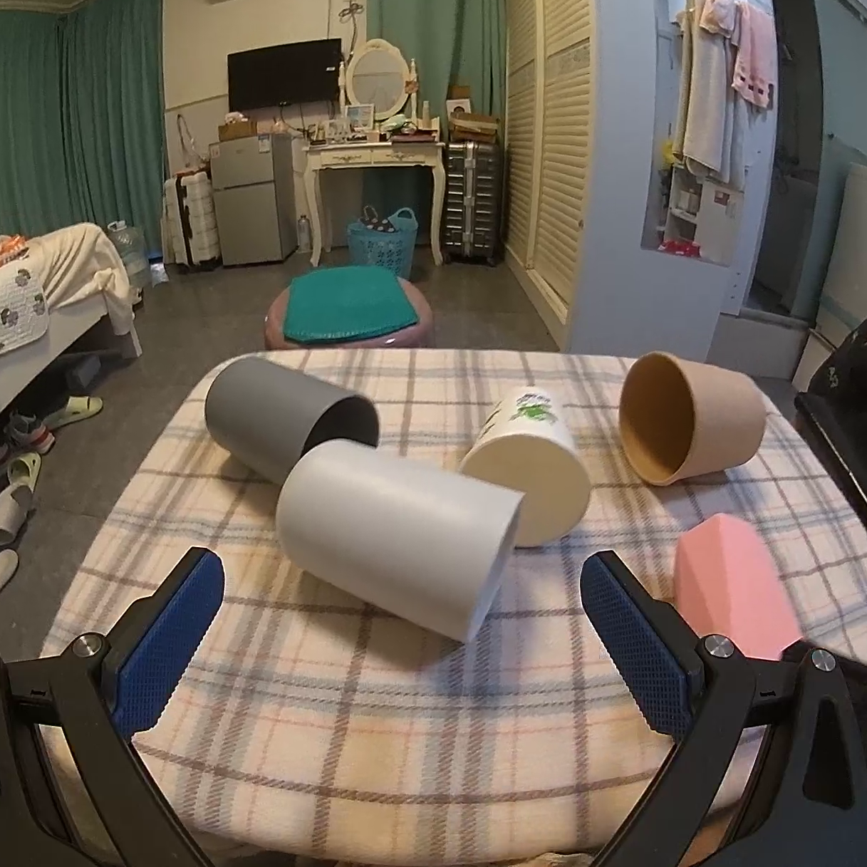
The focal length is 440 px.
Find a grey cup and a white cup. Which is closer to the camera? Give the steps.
Grey cup: pixel (264, 412), depth ≈ 23.7 cm
White cup: pixel (525, 447), depth ≈ 20.1 cm
Depths: 20.1 < 23.7
Closer to the camera: white cup
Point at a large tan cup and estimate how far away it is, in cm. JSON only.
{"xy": [715, 414], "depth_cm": 21.8}
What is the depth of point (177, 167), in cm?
235.3
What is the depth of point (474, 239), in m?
2.233
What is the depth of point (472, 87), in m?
1.990
